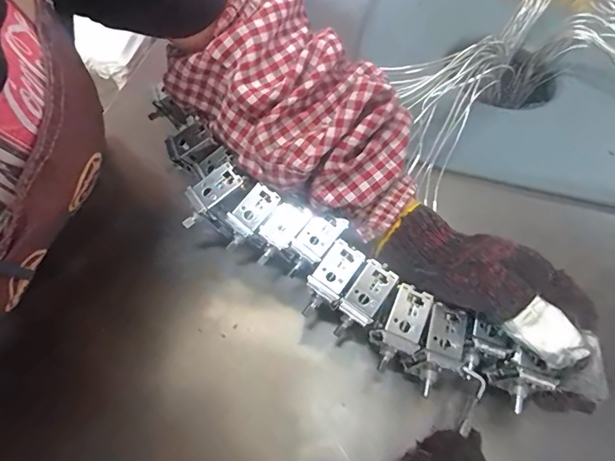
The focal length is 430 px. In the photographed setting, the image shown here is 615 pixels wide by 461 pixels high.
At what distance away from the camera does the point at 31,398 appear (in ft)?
1.068

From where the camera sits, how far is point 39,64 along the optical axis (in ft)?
0.668

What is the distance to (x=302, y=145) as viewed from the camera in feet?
0.867

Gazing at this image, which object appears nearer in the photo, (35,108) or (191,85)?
(35,108)

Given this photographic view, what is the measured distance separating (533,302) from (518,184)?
0.678 ft

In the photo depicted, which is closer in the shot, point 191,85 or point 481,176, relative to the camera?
point 191,85

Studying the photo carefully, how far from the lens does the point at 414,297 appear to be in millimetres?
267

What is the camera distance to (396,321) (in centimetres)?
26.3

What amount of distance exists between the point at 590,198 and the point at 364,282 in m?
0.272

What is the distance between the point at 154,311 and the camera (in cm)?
40.9

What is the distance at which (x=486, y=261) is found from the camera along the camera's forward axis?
251 millimetres

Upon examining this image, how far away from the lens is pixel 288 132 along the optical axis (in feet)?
0.913

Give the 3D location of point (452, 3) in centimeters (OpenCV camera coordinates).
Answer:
(20.0, -31.4, 58.8)

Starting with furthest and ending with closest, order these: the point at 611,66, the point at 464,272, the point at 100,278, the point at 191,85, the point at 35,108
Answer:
1. the point at 611,66
2. the point at 100,278
3. the point at 191,85
4. the point at 464,272
5. the point at 35,108

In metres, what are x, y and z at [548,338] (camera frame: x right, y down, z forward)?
(0.131, 0.059, 0.231)

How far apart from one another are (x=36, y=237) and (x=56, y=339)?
0.172 m

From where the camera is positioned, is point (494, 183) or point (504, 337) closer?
point (504, 337)

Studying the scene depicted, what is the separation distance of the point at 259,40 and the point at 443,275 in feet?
0.614

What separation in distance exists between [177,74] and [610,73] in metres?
0.489

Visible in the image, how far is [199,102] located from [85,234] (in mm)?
188

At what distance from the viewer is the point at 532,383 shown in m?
0.244

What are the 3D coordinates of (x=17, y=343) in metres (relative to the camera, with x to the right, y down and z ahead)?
(-0.233, 0.091, 0.342)

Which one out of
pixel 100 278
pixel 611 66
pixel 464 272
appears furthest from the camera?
pixel 611 66
